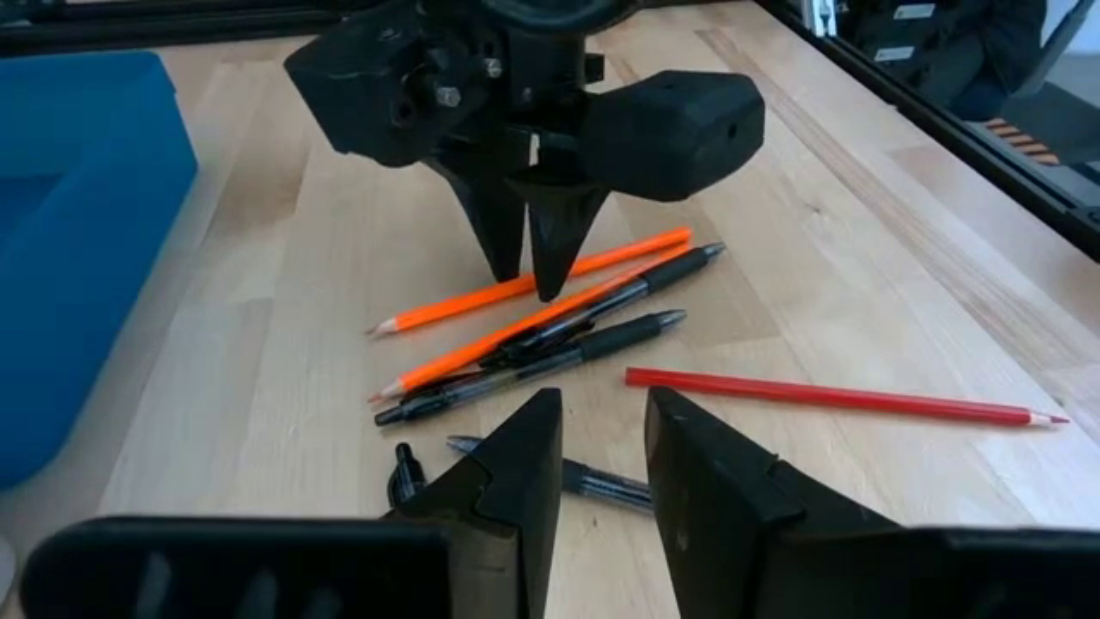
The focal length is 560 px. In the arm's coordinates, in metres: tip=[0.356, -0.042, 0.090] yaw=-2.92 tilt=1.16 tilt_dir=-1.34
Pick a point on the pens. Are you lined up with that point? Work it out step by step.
Pens: pixel (554, 358)
Where the gripper would land, going straight down: (592, 596)
Offset right in the picture: about -0.013 m
Offset up in the picture: about 0.093 m
Picture right, in the arm's axes = (cos(yaw), sin(yaw)) = (cos(-2.92), sin(-2.92)) = (-0.976, -0.220)
Picture up, in the arm's axes = (-sin(yaw), cos(yaw)) = (0.220, -0.976)
Move = offset right * picture right + offset up * picture up = -0.013 * (-0.976, -0.220) + 0.093 * (0.220, -0.976) = (0.033, -0.088) m
Target = tip + move = (0.356, -0.042) + (0.033, -0.088) = (0.389, -0.130) m
Length of the move = sqrt(0.033^2 + (-0.088)^2) = 0.094 m
Lined up (within 0.02 m)? 0.094 >= 0.02, so no
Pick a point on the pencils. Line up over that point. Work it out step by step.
Pencils: pixel (485, 296)
Where the gripper would land, going straight down: (592, 596)
Offset right in the picture: about -0.046 m
Offset up in the picture: about 0.134 m
Picture right, in the arm's axes = (cos(yaw), sin(yaw)) = (cos(-2.92), sin(-2.92)) = (-0.976, -0.220)
Picture up, in the arm's axes = (-sin(yaw), cos(yaw)) = (0.220, -0.976)
Move = offset right * picture right + offset up * picture up = -0.046 * (-0.976, -0.220) + 0.134 * (0.220, -0.976) = (0.074, -0.121) m
Target = tip + move = (0.356, -0.042) + (0.074, -0.121) = (0.430, -0.163) m
Length of the move = sqrt(0.074^2 + (-0.121)^2) = 0.142 m
Lined up to begin with (within 0.02 m)? 0.142 >= 0.02, so no
